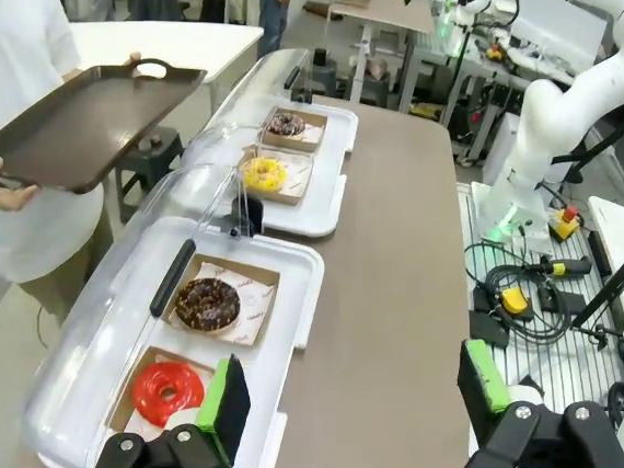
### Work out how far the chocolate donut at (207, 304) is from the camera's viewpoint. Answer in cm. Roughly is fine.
The camera is 54 centimeters from the chocolate donut at (207, 304).

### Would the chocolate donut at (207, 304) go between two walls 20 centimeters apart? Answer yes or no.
Yes

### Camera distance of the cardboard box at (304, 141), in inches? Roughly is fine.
Somewhere near 33 inches.

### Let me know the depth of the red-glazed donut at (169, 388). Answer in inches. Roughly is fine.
Roughly 18 inches from the viewpoint.

